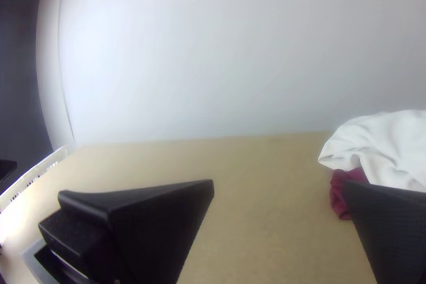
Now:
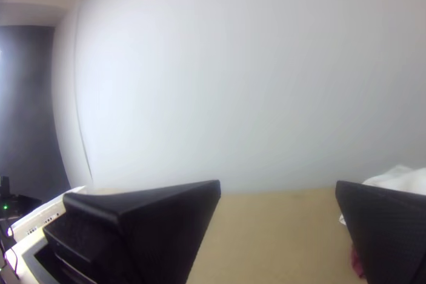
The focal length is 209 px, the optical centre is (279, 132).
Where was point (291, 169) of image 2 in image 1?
[271, 116]
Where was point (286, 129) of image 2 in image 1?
[268, 74]
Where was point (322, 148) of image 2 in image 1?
[303, 95]
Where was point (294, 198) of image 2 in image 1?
[273, 142]
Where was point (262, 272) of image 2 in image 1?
[234, 211]
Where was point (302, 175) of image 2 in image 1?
[282, 123]
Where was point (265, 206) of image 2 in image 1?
[243, 149]
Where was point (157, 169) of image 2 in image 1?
[138, 120]
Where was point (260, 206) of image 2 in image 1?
[237, 149]
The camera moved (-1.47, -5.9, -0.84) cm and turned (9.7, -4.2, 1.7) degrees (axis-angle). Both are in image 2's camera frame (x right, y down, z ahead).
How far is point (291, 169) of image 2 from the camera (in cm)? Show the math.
Same point in image 1: (271, 116)
Lens distortion: small
With the camera's turn undone = (271, 116) rotated by (-9.7, 4.2, -1.7) degrees = (286, 151)
Shift in y = 151 - 169 = -18 px
Pixels from centre = 151 - 132 = 19 px
Depth = (focal length * move down - pixels from centre * move ahead) / shift = (209 * (-5.9) - 19 * (-0.84)) / (-18) = (-1233.1 - (-15.96)) / (-18) = -1217.14 / (-18) = 67.6 cm
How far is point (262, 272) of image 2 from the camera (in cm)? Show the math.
Same point in image 1: (234, 211)
Lens distortion: too large to triangulate
Depth by eye ~ 28.1 cm
